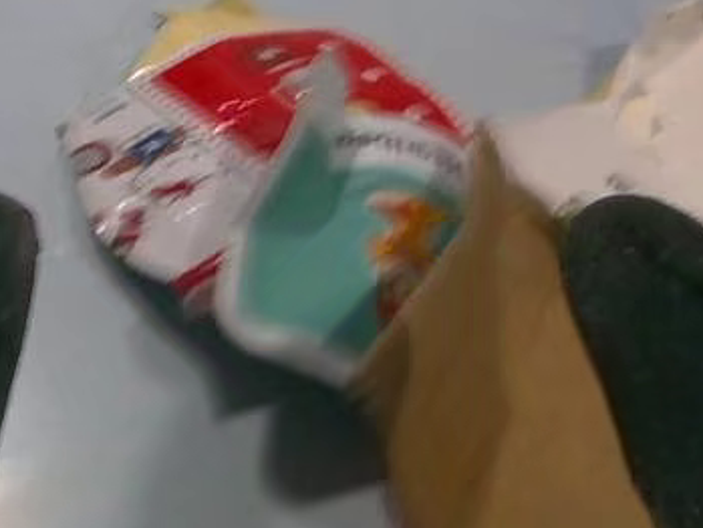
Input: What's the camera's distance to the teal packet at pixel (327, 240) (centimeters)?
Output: The camera is 19.3 cm from the teal packet at pixel (327, 240).
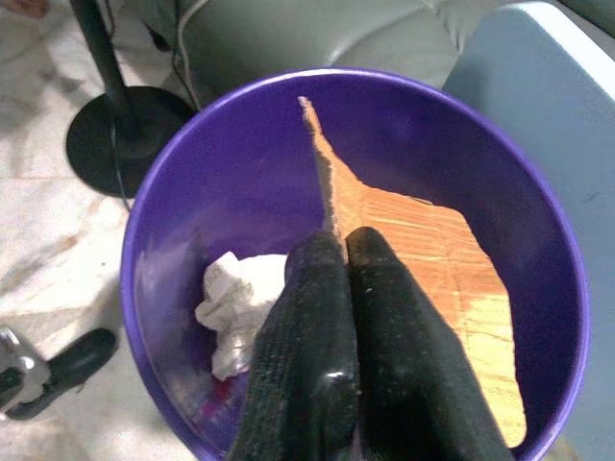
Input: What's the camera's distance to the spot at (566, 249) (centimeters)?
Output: The camera is 24.5 cm from the spot at (566, 249).
